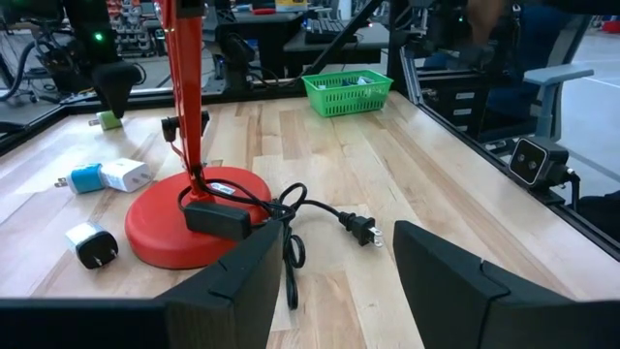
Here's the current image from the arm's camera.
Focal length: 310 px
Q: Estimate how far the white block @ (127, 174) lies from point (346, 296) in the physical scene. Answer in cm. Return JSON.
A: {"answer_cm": 30.0}
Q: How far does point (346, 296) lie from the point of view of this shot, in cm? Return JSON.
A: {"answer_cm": 24.5}
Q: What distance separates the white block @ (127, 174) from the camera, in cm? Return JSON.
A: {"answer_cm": 37.8}
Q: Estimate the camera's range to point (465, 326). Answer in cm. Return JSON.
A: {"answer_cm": 6.6}
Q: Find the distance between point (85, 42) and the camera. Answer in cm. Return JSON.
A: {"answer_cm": 46.8}
